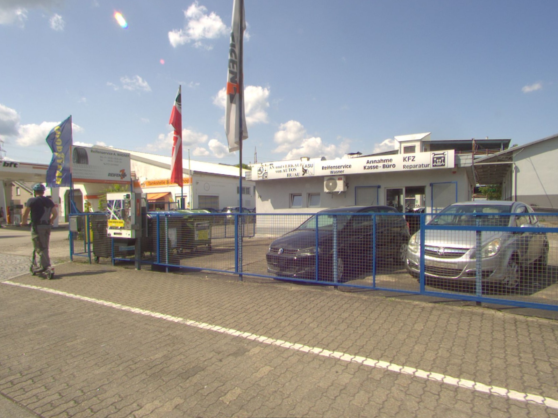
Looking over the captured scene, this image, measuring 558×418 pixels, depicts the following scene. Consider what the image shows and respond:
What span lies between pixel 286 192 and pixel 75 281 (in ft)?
36.7

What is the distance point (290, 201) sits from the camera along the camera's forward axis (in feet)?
55.3

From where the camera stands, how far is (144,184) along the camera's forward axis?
33723mm

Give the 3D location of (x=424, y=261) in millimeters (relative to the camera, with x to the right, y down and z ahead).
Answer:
(2423, 849, 5713)

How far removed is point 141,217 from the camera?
8079 mm

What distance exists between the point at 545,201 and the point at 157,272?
3074 centimetres

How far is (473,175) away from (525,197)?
17209 millimetres

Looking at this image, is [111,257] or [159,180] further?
[159,180]

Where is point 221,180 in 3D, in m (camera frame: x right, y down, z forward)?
(-5.57, -2.64, 33.59)

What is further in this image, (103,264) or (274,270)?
(103,264)

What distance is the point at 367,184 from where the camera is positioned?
583 inches

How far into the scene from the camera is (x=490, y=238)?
4.64m

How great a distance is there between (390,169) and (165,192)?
23476 mm

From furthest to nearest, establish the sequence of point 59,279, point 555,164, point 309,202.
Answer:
point 555,164, point 309,202, point 59,279

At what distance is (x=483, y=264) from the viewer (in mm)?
4508

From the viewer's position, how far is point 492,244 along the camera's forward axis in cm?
525

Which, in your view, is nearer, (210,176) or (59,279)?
(59,279)

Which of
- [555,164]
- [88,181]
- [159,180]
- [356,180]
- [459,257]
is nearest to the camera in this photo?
[459,257]

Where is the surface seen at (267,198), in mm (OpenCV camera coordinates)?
(-559, -515, 17472)

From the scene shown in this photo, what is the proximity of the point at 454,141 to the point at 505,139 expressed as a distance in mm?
8680

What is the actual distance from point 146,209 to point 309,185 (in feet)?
30.6

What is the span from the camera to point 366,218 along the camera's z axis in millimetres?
5242

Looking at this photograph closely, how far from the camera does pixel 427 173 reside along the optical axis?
1354 centimetres
